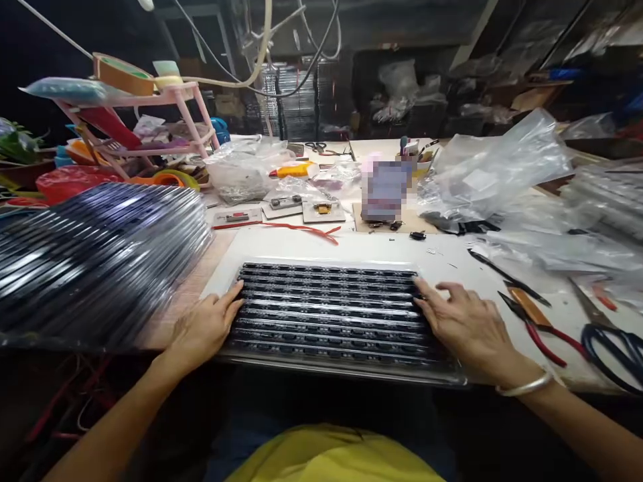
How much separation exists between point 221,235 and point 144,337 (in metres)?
0.29

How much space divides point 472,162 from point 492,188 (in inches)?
4.46

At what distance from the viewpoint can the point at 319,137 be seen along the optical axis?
2347 millimetres

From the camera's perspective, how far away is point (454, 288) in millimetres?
311

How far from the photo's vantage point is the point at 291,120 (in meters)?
2.28

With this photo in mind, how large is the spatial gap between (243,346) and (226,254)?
0.23 m

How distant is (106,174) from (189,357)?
720 millimetres

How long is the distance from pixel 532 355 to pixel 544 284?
0.17 m

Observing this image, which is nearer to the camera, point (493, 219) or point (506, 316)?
point (506, 316)

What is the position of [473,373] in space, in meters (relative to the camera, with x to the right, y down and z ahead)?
(0.163, 0.192, 0.253)

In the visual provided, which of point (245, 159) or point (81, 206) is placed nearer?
point (81, 206)

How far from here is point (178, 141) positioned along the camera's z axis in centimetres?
48.2

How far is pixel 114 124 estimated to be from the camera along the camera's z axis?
17.12 inches

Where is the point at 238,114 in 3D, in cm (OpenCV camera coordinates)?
(-127.9, -258.1, 301.6)

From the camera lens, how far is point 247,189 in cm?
59.9

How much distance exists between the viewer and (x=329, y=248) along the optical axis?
1.457 ft

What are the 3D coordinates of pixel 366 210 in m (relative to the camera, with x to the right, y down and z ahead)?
(0.100, -0.094, 0.501)

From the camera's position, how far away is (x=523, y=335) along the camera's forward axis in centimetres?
33.6

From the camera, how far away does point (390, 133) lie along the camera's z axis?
239.3 centimetres

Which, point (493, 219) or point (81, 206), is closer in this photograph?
point (81, 206)

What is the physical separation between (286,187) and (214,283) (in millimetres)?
406
